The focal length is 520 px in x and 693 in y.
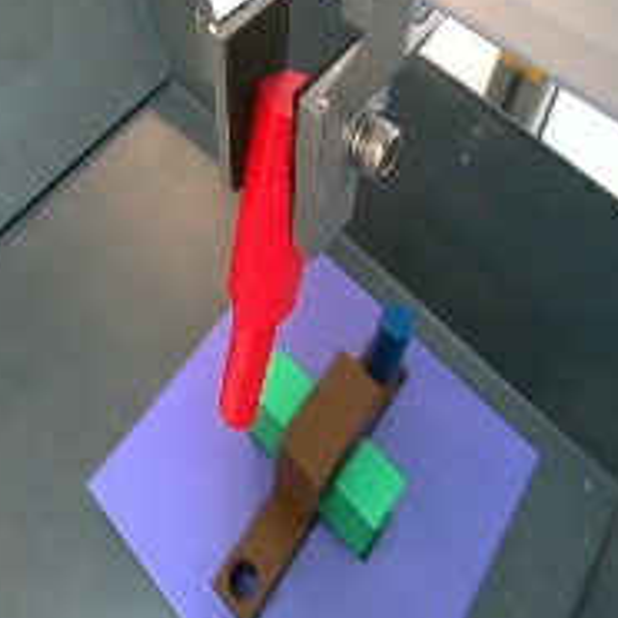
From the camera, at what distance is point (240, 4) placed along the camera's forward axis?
0.414 ft

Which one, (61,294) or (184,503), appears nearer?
(184,503)

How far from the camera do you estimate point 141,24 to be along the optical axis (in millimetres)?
554

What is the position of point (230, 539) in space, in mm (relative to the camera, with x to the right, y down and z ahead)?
(-53, 116, 345)

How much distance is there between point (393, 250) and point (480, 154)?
0.112 metres

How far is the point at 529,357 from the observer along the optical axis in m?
0.456

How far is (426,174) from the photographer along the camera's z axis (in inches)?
17.61

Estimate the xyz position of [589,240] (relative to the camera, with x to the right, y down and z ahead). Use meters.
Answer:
(0.199, -0.037, 0.389)

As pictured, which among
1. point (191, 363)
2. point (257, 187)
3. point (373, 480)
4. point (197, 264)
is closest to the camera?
point (257, 187)

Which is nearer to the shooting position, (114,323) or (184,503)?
(184,503)

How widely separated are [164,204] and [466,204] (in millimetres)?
285

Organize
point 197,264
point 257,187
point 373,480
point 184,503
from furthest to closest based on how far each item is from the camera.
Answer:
point 197,264 > point 184,503 > point 373,480 > point 257,187

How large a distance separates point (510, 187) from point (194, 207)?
0.288 meters

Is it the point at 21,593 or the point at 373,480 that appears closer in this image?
the point at 373,480

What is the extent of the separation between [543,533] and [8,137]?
54.4 cm

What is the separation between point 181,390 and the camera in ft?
1.251

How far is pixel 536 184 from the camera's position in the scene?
39.6 cm

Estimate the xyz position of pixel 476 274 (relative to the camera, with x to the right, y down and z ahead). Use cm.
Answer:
(14.1, -2.3, 45.6)

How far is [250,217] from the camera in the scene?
0.530ft

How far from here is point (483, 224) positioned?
0.435 m

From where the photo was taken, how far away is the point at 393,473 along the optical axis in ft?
1.047

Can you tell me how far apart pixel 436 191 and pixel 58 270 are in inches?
13.73

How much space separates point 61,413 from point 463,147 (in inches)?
14.42
